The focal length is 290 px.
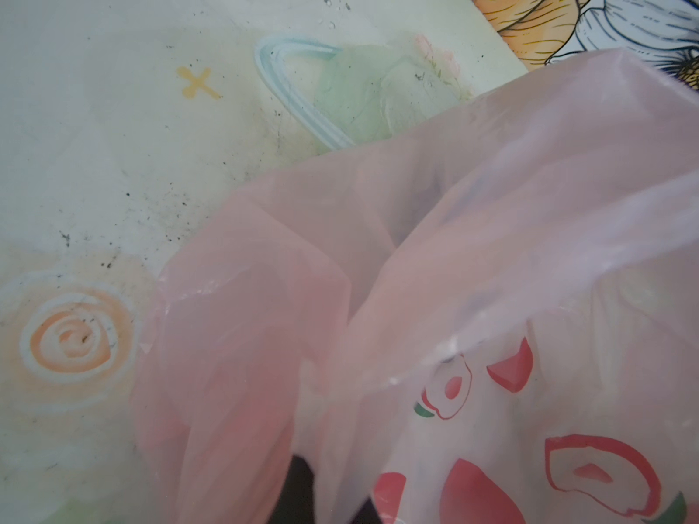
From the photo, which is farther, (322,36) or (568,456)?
(568,456)

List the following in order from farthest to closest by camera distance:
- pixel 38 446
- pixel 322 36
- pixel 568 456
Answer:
pixel 568 456, pixel 322 36, pixel 38 446

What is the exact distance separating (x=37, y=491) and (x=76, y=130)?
0.437 ft

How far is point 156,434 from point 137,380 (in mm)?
22

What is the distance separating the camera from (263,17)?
19.1 centimetres

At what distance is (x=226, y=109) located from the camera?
0.162m

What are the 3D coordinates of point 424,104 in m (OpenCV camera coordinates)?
(0.064, -0.130, 0.260)

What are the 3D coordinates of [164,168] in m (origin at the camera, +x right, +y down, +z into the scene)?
(-0.092, -0.043, 0.137)

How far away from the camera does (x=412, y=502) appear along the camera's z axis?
177 mm

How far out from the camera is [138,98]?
0.138 metres

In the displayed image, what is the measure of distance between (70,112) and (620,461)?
0.387m

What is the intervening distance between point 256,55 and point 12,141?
0.435 feet

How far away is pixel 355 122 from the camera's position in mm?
213

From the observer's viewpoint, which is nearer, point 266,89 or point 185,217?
point 185,217

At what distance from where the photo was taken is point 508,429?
0.786 ft

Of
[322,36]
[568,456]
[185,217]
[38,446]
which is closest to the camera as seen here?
[38,446]

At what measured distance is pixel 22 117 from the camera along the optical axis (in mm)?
112

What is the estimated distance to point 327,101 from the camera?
0.203 metres

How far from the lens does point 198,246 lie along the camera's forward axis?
13.8 centimetres

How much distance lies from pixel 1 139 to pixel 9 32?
50 mm

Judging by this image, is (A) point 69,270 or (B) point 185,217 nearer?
(A) point 69,270

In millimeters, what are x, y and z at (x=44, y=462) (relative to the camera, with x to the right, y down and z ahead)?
(-108, 66, 97)

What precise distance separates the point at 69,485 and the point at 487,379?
239mm
